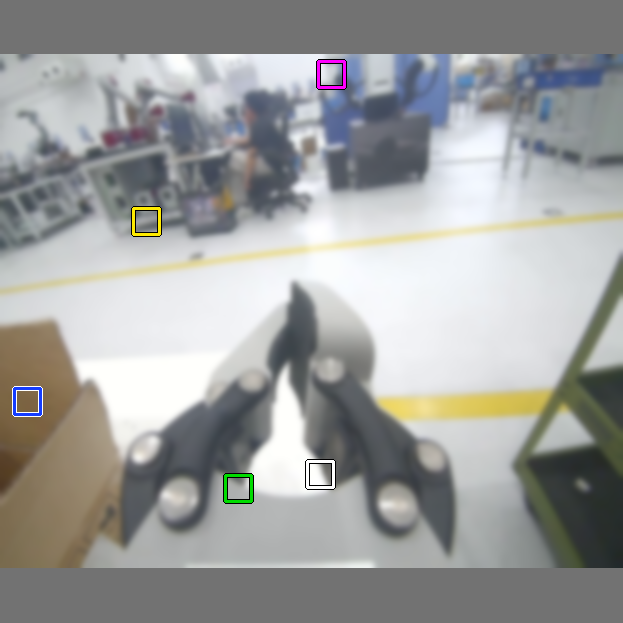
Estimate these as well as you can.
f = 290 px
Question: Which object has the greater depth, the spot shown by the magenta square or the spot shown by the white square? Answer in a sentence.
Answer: The spot shown by the magenta square, it's more distant.

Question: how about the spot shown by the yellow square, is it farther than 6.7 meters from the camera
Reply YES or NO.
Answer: NO.

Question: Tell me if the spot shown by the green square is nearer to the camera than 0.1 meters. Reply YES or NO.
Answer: YES.

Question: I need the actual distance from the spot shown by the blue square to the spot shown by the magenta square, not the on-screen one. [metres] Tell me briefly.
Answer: Estimated: 3.84 meters.

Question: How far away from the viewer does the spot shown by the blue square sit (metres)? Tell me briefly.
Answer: Around 0.21 meters.

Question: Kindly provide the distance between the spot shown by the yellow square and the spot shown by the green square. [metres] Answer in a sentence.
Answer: I'd say 3.91 meters.

